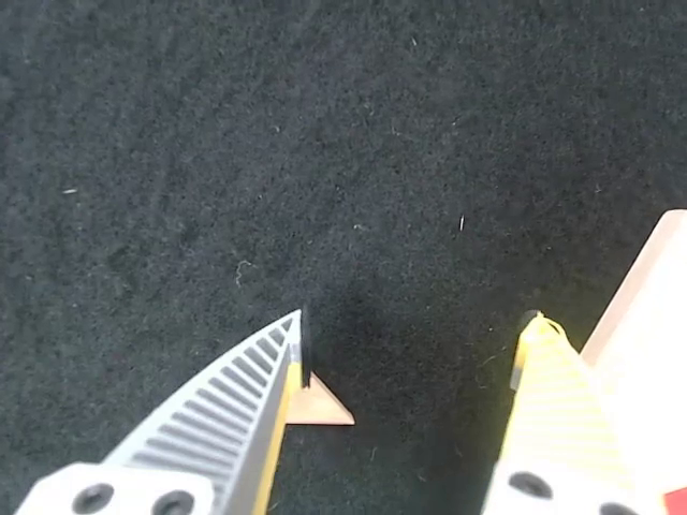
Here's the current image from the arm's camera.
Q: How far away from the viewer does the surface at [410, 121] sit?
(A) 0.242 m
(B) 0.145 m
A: B
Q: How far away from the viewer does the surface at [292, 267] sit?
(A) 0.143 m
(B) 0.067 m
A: A
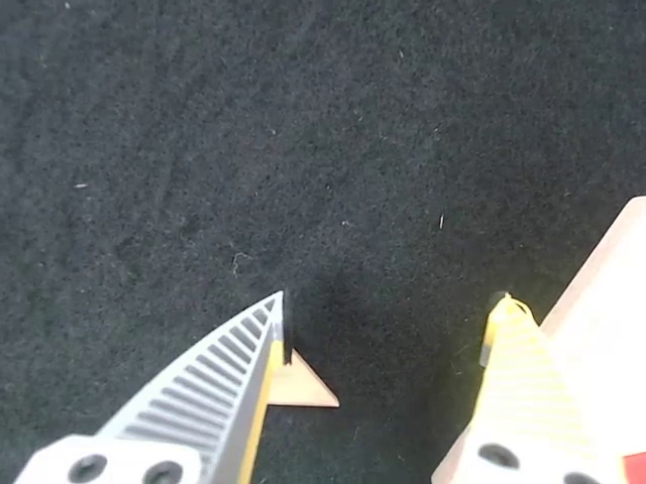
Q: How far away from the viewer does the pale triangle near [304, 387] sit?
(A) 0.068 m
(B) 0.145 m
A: B
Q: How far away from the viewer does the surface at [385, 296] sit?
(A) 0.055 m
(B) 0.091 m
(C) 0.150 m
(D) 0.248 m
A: C
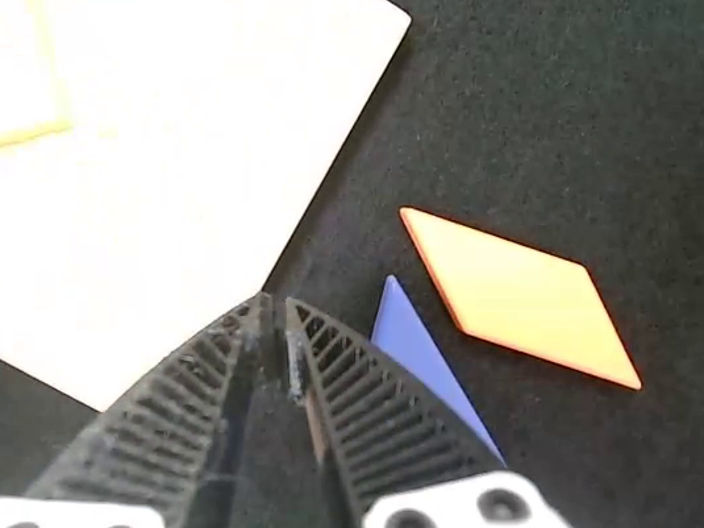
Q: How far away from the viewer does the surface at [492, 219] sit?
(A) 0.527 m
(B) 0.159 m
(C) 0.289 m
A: B
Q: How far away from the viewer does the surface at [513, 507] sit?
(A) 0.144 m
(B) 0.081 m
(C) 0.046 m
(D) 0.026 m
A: B
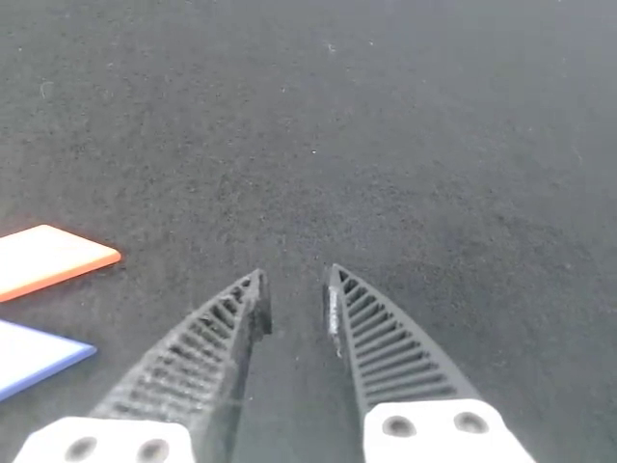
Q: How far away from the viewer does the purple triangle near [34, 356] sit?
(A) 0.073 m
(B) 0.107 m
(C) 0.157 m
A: C
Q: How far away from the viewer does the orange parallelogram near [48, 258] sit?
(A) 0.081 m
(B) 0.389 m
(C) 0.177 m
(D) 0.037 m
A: C
